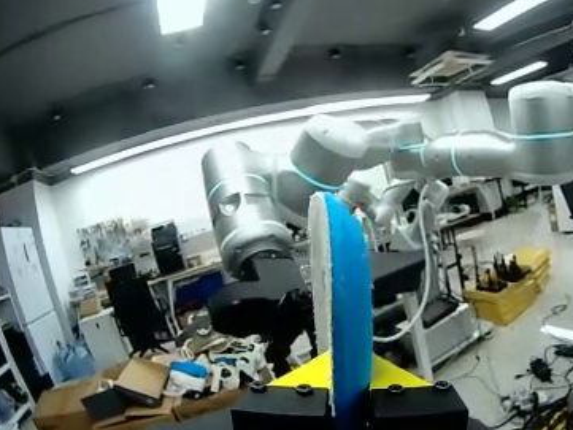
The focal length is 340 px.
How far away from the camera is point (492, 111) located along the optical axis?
552.5 centimetres

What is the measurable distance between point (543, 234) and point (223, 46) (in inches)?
188.06

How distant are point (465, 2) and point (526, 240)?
3.319 meters

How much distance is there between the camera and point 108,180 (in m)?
4.545

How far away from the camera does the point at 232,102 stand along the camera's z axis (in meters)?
4.514

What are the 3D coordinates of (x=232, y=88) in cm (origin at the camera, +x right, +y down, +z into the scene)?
(-81.7, -178.8, 450.6)

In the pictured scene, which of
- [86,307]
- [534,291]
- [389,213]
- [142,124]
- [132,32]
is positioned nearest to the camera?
[389,213]

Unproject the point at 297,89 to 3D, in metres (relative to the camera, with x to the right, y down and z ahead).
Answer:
(0.110, -1.834, 4.691)

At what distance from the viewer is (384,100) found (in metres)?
5.373

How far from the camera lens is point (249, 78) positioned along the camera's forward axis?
4553 millimetres

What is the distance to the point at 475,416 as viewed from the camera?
3.784ft

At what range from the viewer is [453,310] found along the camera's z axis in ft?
5.679

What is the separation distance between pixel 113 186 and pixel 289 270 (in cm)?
494.4

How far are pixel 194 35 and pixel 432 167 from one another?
3.722 m

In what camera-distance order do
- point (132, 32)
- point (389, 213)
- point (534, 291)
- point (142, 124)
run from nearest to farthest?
point (389, 213), point (534, 291), point (132, 32), point (142, 124)

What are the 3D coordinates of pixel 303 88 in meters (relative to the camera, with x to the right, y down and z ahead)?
(0.202, -1.871, 4.712)

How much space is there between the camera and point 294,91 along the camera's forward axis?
184.41 inches

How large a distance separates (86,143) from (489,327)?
16.572ft

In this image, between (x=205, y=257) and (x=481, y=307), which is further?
(x=205, y=257)

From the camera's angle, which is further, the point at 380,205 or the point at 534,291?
the point at 534,291

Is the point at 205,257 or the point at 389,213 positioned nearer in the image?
the point at 389,213

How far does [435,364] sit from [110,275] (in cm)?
310.5

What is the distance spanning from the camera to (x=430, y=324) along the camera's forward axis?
5.399 ft
